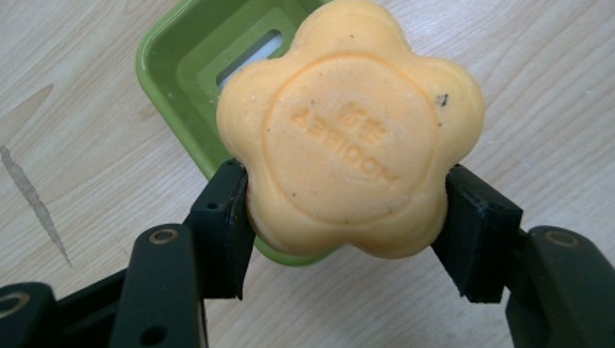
- How far off is the dish seen at <187, 65> from whoever took this picture? No need to be exact.
- ~0.16 m
- How far away does the orange flower-shaped soap seen at <351, 133> sit from the point where this was shot? No need to be exact.
- ~0.06 m
- Who's farther from the camera here, point <59, 205> or point <589, 113>?
- point <59, 205>
- Tell me the distance from the viewpoint to point <352, 43>. No need to be exact.
- ~0.06 m
- Please identify which of point <46, 180> and point <561, 157> is nearest the camera.
- point <561, 157>
- Please tell me the depth of point <155, 12> as seen from the camera. No need to be exact.
- ~0.18 m
- How far from the orange flower-shaped soap seen at <351, 133> is the dish seen at <187, 65>? No need to be exact.
- ~0.12 m
- Is the gap between the camera and point <136, 228> smaller than 0.1 m?
- nope
